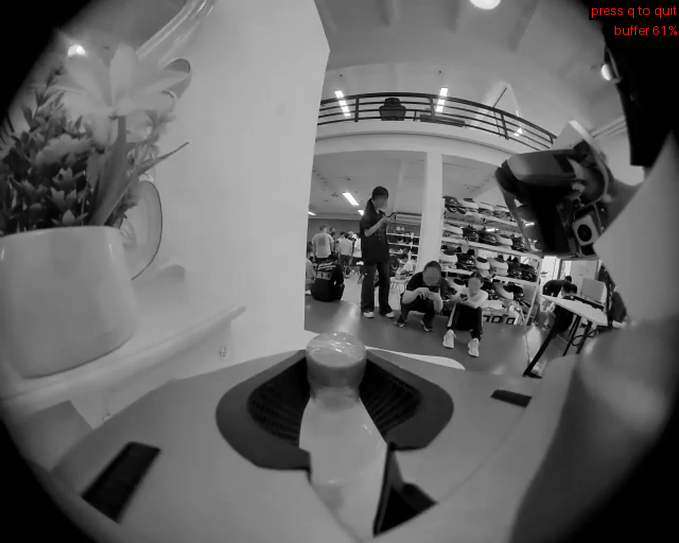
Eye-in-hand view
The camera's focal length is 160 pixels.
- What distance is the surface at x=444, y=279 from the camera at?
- Its depth is about 148.6 centimetres.
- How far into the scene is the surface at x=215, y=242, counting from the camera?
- That's 24.5 centimetres.
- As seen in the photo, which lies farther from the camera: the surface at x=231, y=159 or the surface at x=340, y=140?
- The farther one is the surface at x=340, y=140.
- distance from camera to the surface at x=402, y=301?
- Roughly 164.9 centimetres from the viewpoint.
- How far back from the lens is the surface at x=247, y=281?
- About 33.7 centimetres.
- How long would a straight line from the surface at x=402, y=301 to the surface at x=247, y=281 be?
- 162.3 centimetres
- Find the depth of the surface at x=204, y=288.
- Looks like 23.2 centimetres.
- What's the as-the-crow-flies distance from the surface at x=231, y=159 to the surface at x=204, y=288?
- Just about 24.7 centimetres.
